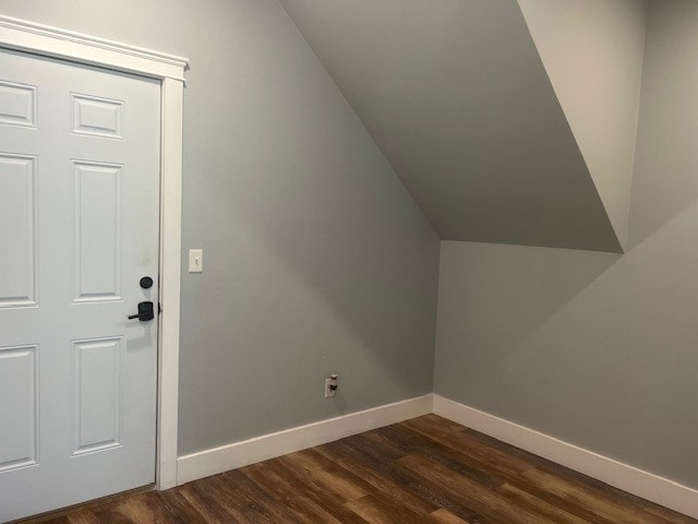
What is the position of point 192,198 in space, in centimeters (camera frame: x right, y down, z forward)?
(-78, -32, 265)

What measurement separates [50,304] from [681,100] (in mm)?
3090

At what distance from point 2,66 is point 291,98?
4.49 ft

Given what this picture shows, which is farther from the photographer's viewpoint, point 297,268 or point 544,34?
point 297,268

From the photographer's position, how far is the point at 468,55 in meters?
2.48

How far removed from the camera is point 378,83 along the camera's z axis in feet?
9.67

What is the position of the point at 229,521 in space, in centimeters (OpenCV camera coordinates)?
(-54, 116, 240)

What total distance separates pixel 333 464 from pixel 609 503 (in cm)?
144

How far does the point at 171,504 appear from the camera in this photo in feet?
8.28

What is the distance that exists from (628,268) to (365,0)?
1.92 m

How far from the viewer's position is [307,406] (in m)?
3.21

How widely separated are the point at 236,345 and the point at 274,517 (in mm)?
884

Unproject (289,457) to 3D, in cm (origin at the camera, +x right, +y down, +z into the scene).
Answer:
(-34, 113, 308)

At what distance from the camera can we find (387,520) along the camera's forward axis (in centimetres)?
247

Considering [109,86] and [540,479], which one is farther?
[540,479]

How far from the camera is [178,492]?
2.63 m

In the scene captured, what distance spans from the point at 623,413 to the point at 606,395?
12cm

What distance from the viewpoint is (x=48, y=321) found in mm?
2309

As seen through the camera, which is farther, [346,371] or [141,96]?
[346,371]

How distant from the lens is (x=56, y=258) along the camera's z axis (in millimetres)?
2309

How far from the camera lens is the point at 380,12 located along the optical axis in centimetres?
255
